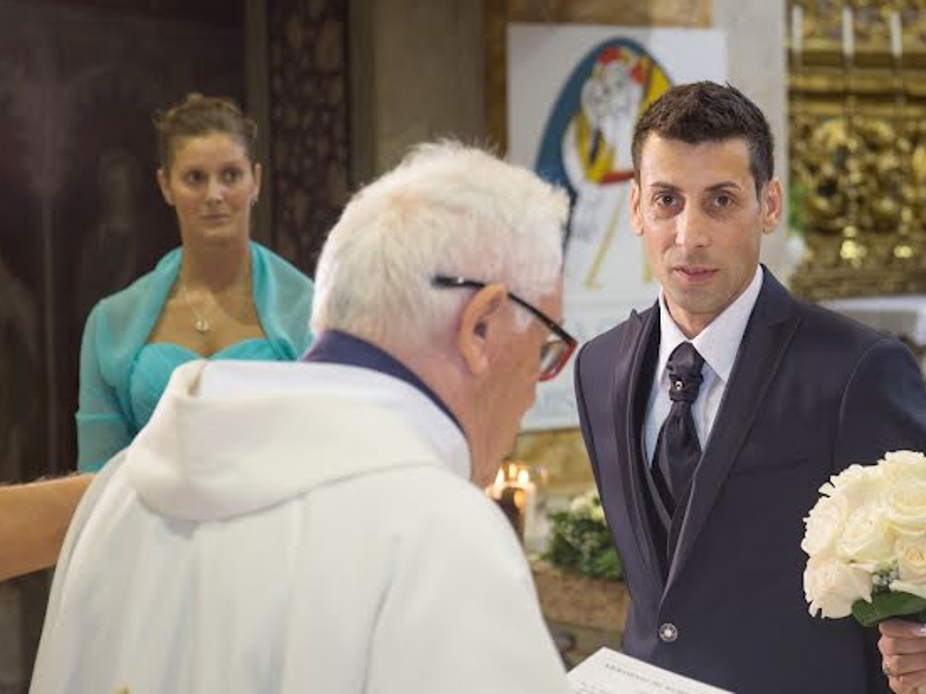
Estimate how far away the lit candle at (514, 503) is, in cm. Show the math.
Edge pixels: (531, 467), (517, 533)
Actual size ≈ 14.0 cm
Size in pixels = sqrt((531 - 517)^2 + (533 - 467)^2) = 67 px
Focal length ≈ 2050 px
Distance = focal length * actual size / size in pixels = 2050 * 14.0 / 67 = 428.4 cm
